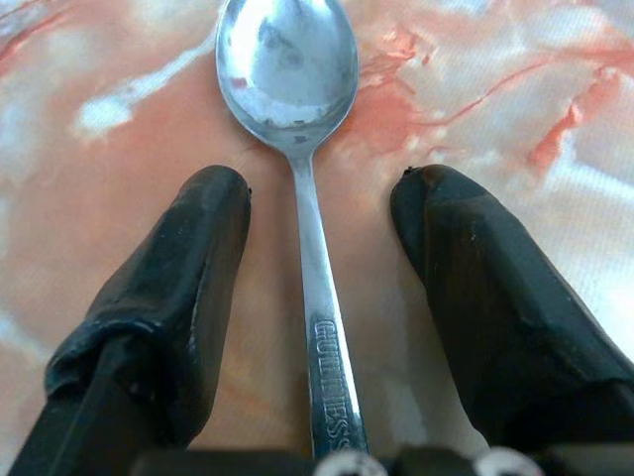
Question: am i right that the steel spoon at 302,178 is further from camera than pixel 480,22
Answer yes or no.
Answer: no

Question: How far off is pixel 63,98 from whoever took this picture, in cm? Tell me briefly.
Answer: 12.7 cm or so.

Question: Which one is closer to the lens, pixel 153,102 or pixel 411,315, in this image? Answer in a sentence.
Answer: The closer one is pixel 411,315.

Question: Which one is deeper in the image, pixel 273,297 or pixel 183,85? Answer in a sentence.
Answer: That's pixel 183,85.

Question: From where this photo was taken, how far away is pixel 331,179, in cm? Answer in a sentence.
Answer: The camera is 10.7 cm from pixel 331,179.

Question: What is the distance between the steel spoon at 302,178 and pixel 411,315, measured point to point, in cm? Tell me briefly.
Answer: Estimated: 4.2 cm.

